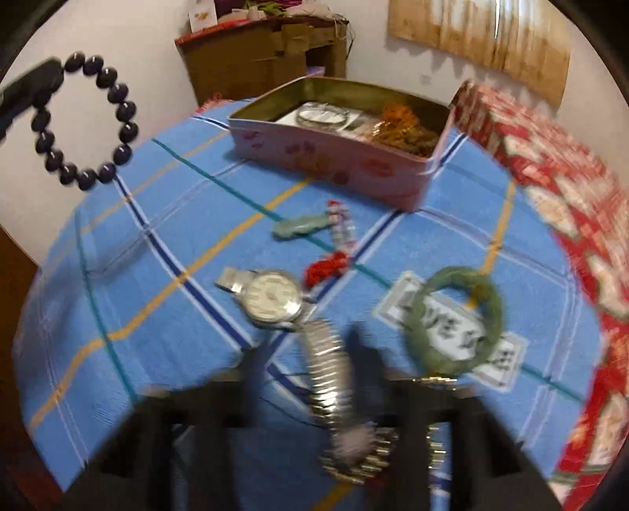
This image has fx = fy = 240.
Input: Output the position of the silver wristwatch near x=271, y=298 relative to the camera: x, y, z in cm, axes x forward, y left, z up.
Output: [12.8, 1.9, -1.6]
